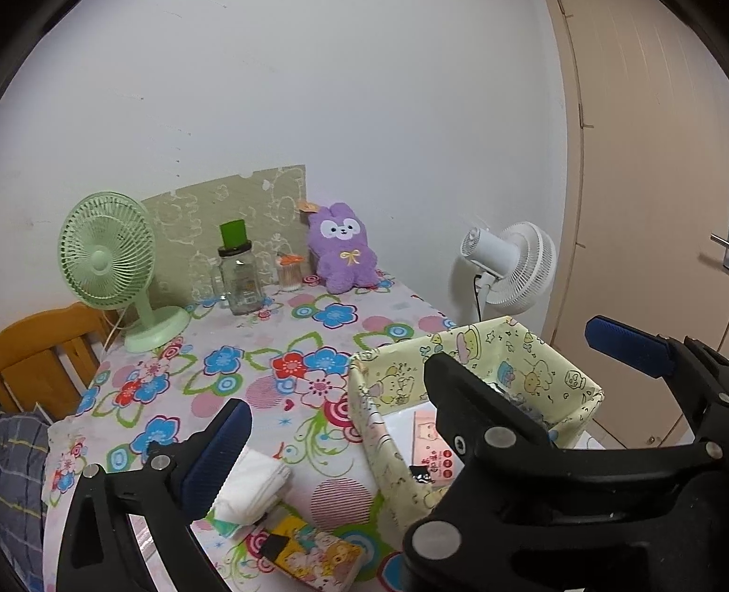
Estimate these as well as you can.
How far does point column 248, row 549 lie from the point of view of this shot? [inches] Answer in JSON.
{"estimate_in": 6.4}
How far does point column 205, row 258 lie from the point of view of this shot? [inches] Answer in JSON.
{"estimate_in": 24.4}
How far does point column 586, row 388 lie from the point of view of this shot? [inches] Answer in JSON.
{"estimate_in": 7.8}
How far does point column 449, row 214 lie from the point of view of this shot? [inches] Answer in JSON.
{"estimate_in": 33.0}
